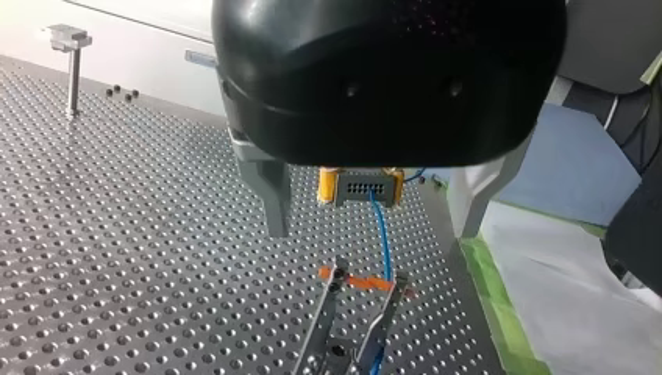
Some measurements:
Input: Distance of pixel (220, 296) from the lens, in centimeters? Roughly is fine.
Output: 41 centimeters
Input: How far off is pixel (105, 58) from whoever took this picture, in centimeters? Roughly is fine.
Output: 121 centimeters
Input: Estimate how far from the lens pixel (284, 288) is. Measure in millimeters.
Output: 439 millimeters
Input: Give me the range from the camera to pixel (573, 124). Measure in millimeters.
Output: 1201 millimeters
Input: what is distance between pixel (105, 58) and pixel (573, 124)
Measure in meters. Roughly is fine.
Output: 1.20 meters
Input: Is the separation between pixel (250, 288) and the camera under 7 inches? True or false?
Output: false
